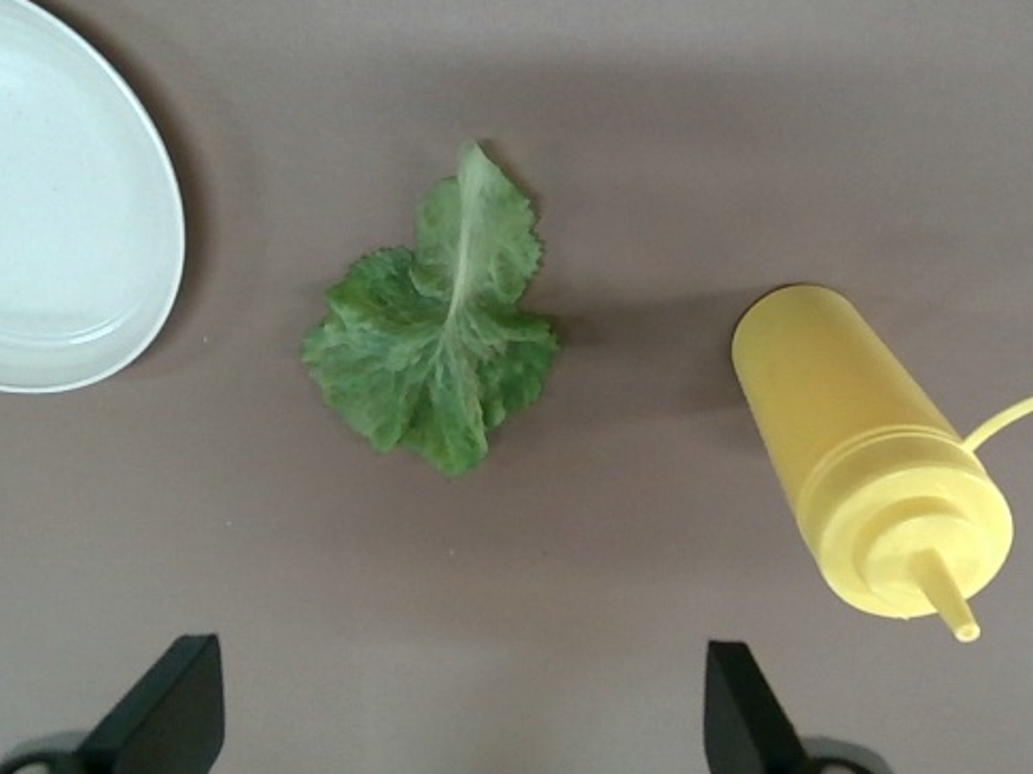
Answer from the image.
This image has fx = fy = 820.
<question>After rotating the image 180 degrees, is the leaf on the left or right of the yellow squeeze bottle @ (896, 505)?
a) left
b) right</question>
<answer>b</answer>
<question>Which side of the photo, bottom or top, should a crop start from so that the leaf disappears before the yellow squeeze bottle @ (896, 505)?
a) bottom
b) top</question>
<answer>b</answer>
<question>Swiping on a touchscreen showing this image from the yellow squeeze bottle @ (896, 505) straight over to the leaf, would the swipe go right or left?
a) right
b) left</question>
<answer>b</answer>
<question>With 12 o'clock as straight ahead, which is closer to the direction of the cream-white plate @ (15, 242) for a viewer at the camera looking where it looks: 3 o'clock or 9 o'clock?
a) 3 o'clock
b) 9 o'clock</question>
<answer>b</answer>
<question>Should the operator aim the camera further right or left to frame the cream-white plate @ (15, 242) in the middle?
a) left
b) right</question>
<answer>a</answer>
